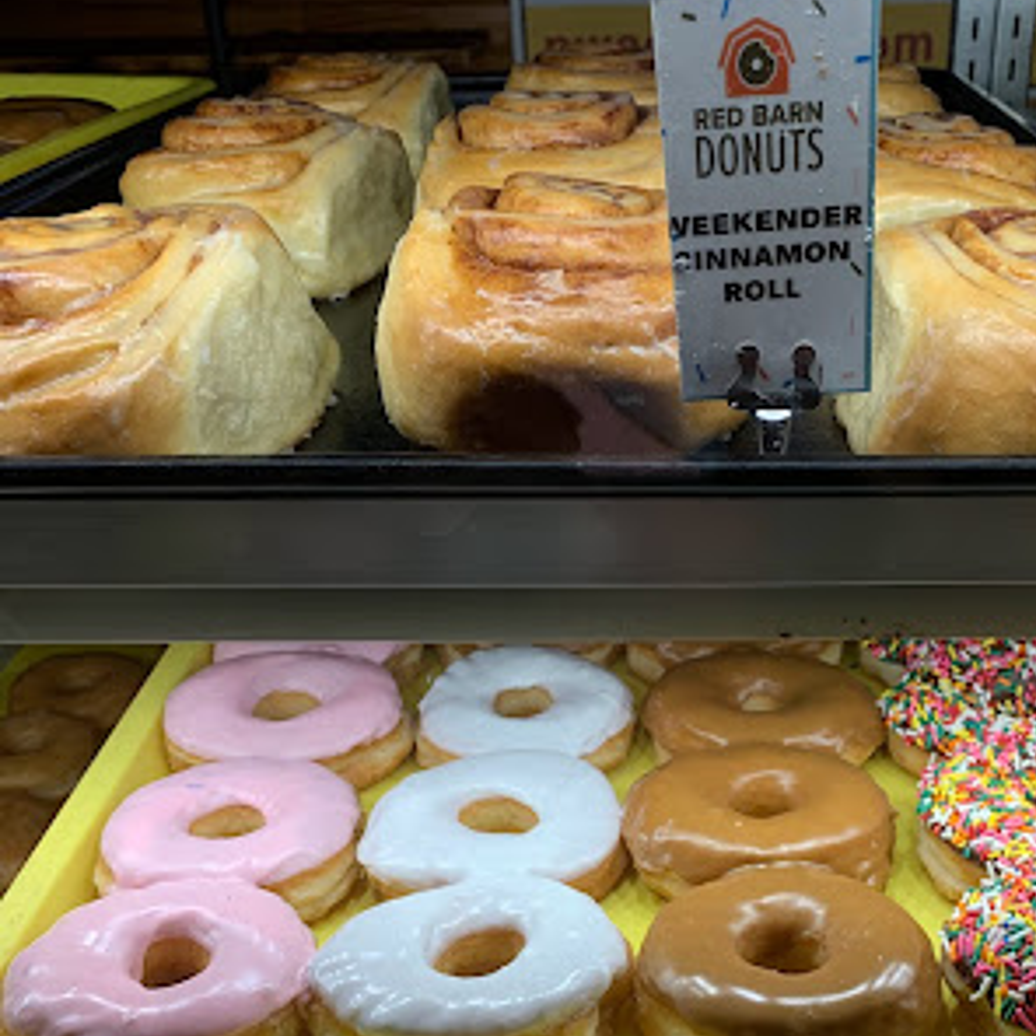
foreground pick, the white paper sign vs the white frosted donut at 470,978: white paper sign
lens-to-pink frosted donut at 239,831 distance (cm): 84.0
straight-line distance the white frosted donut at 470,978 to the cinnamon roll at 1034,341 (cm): 27.4
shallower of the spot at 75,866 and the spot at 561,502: spot at 561,502
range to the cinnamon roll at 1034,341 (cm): 65.8
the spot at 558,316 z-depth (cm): 69.3
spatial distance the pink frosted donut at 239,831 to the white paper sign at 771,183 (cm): 35.5
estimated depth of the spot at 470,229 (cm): 72.0
